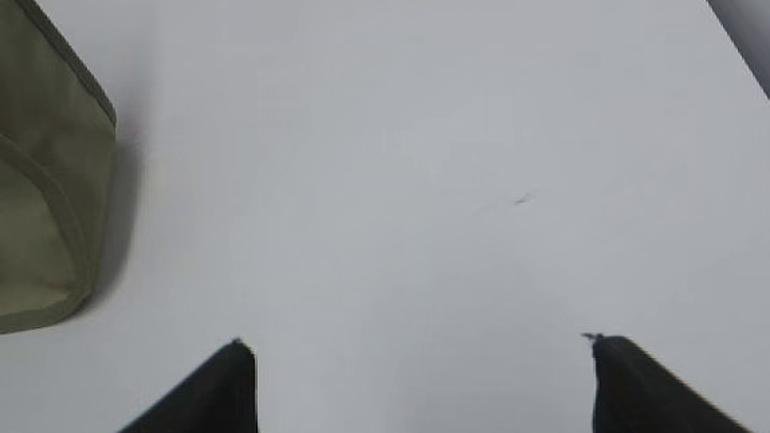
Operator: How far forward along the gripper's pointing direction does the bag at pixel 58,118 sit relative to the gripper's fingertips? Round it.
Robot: The bag at pixel 58,118 is 30 cm ahead.
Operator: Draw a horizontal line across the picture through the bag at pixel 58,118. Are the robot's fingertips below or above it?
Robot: In the picture, the robot's fingertips are below the bag at pixel 58,118.
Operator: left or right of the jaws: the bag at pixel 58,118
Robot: The answer is left.
